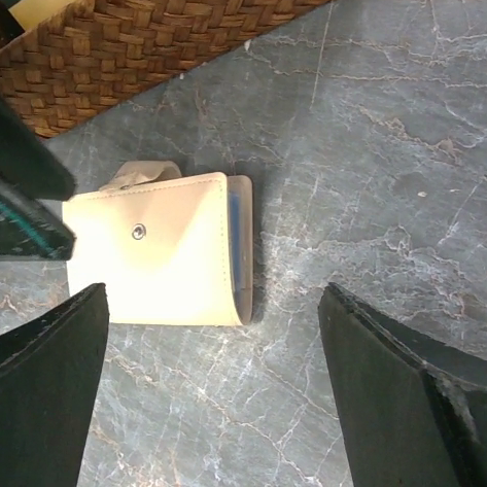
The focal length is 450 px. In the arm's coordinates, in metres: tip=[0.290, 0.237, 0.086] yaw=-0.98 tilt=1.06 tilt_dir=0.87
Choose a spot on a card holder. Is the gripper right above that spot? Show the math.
Card holder: at (161, 227)
Where the gripper would land: (285, 290)
Offset right in the picture ≈ -0.057 m
Offset up in the picture ≈ 0.032 m
Picture right, in the arm's axes = (cos(yaw), sin(yaw)) = (cos(-0.98), sin(-0.98)) = (0.557, -0.830)
Picture up, in the arm's axes = (-sin(yaw), cos(yaw)) = (0.830, 0.557)
Move = offset right × picture right + offset up × picture up = -0.057 × (0.557, -0.830) + 0.032 × (0.830, 0.557) = (-0.005, 0.065) m
Target = tip + move = (0.290, 0.237) + (-0.005, 0.065) = (0.285, 0.302) m
Distance to move = √((-0.005)² + 0.065²) = 0.065 m
Lined up (within 0.02 m)? 0.065 ≥ 0.02, so no
